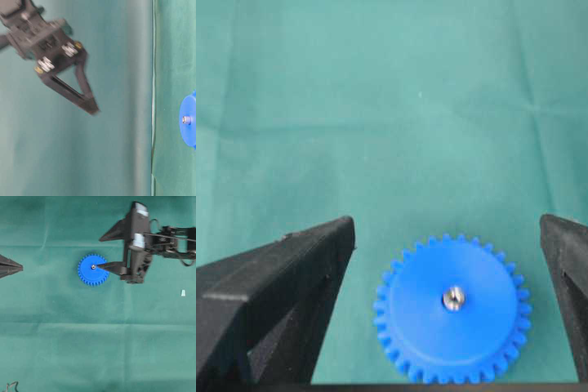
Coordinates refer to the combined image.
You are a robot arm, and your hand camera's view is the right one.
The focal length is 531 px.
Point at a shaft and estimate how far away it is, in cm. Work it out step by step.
Position in the image: (452, 299)
Endpoints: (445, 307), (461, 291)
Apparent span = √((461 − 445)² + (307 − 291)²) = 23 px
Physical span ≈ 1.3 cm
Depth = focal length × physical span / apparent span = 531 × 1.3 / 23 = 30.0 cm
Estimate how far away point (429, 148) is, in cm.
38.1
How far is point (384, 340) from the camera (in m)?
0.30
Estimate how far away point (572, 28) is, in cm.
43.8
